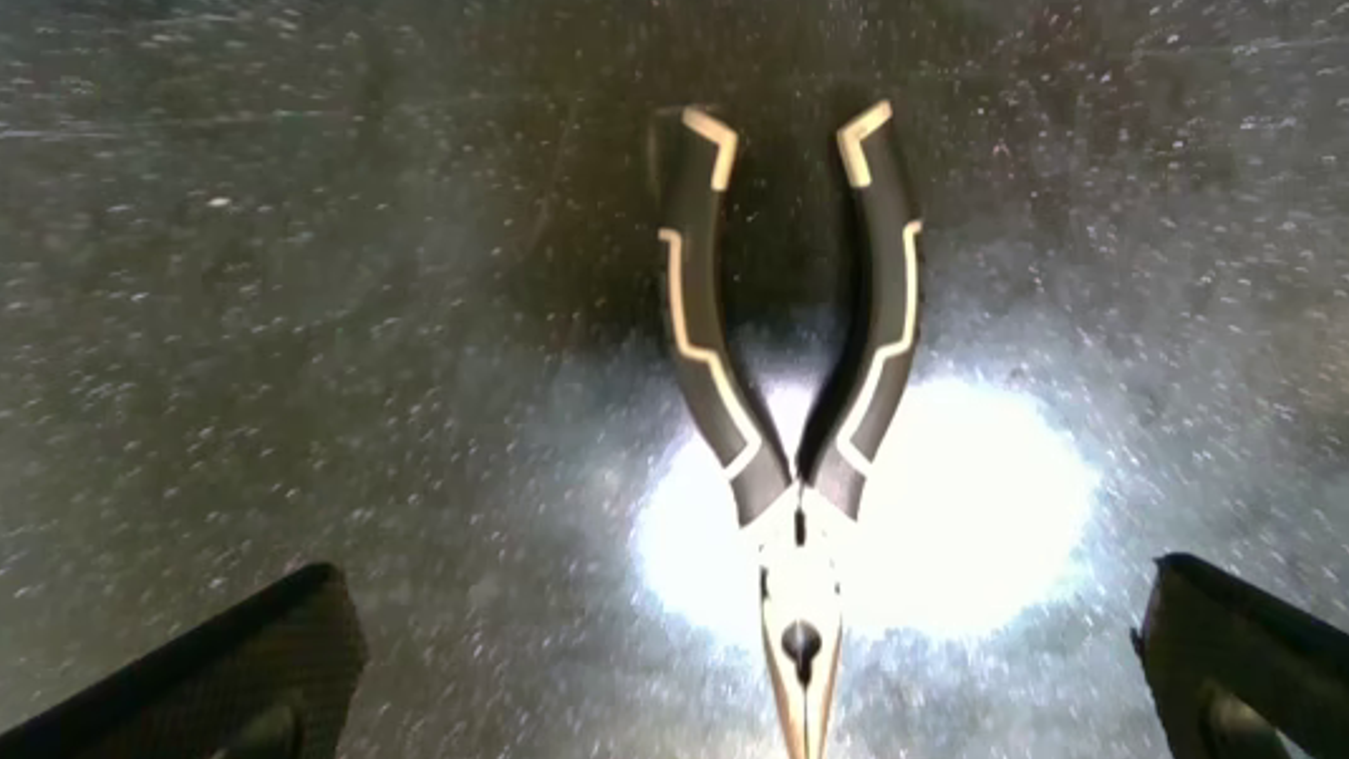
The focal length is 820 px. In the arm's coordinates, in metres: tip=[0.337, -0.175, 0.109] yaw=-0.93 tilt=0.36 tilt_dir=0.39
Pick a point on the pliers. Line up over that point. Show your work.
Pliers: at (793, 500)
Where the gripper would land: (719, 430)
Error right in the image ≈ 0.018 m
Error up in the image ≈ -0.021 m
Image right, in the arm's axes = (cos(yaw), sin(yaw)) = (cos(-0.93), sin(-0.93)) = (0.598, -0.802)
Image up, in the arm's axes = (-sin(yaw), cos(yaw)) = (0.802, 0.598)
Move = error right × image right + error up × image up = 0.018 × (0.598, -0.802) + (-0.021) × (0.802, 0.598) = (-0.006, -0.027) m
Goal = tip + move = (0.337, -0.175) + (-0.006, -0.027) = (0.331, -0.202) m
Distance to move = √((-0.006)² + (-0.027)²) = 0.028 m
Lined up already (within 0.02 m)? 0.028 ≥ 0.02, so no
